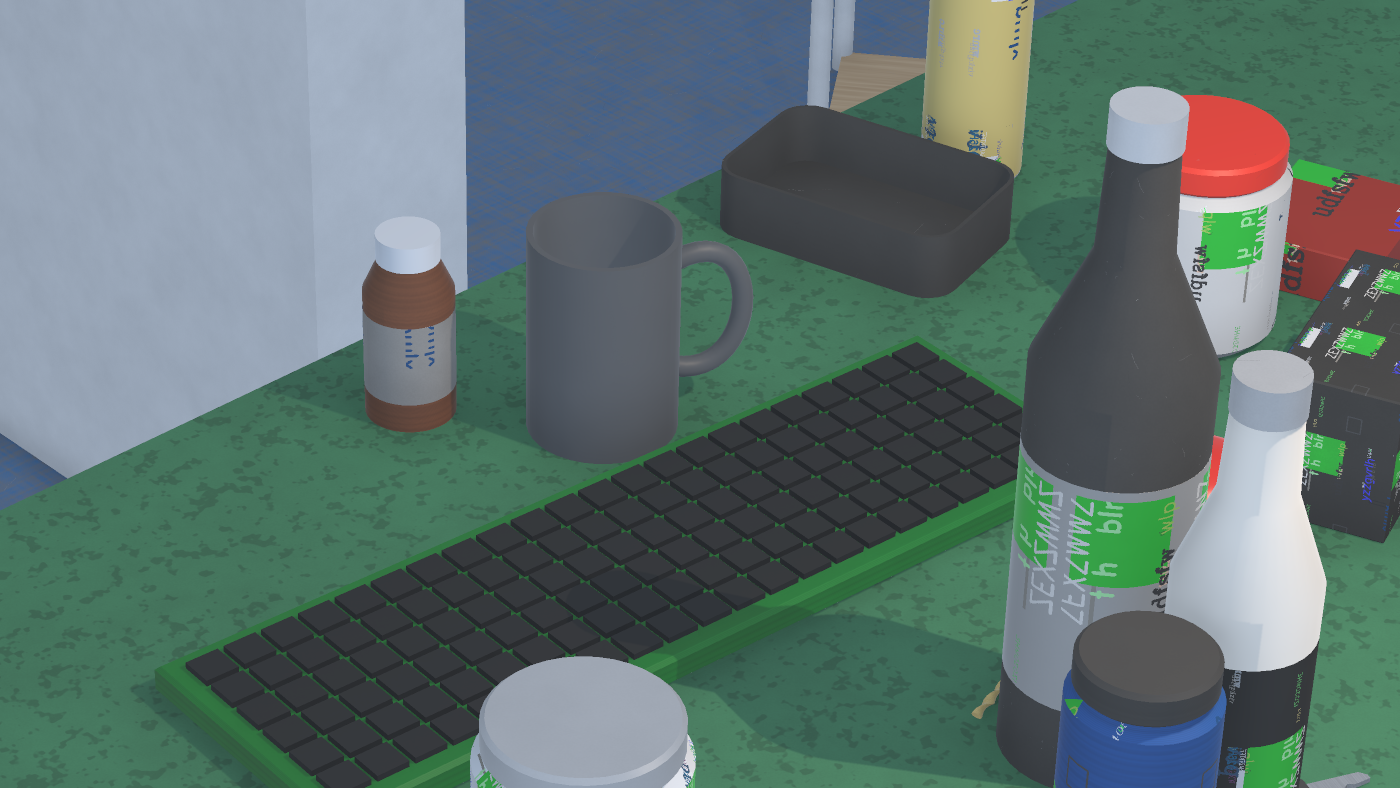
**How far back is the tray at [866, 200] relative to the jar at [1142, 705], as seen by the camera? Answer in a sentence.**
Depth difference is 0.57 m.

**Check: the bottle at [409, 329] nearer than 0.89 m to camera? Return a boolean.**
False

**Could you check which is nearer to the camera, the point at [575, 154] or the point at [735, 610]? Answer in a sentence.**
The point at [735, 610] is nearer the lens.

